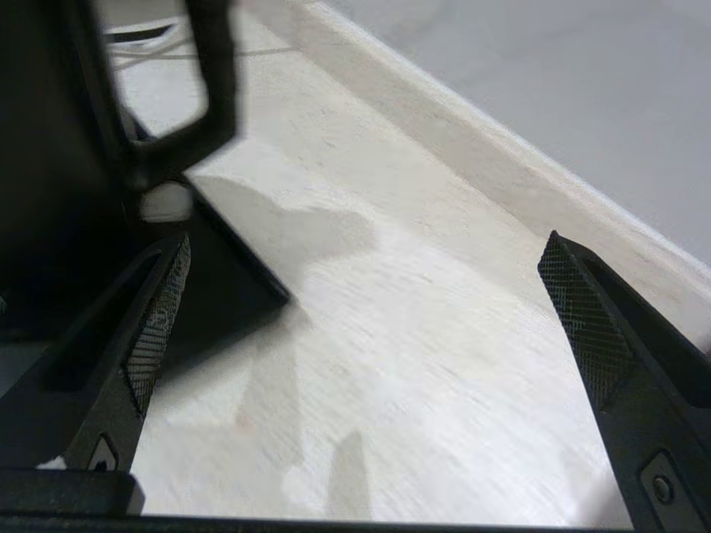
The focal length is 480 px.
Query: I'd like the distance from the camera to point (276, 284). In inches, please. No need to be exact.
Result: 10
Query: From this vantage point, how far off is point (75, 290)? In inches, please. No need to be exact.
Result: 9
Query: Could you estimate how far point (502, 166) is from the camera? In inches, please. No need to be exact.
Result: 14
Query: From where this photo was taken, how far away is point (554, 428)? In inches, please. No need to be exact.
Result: 10
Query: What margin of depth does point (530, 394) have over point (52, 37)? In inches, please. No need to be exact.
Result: 4
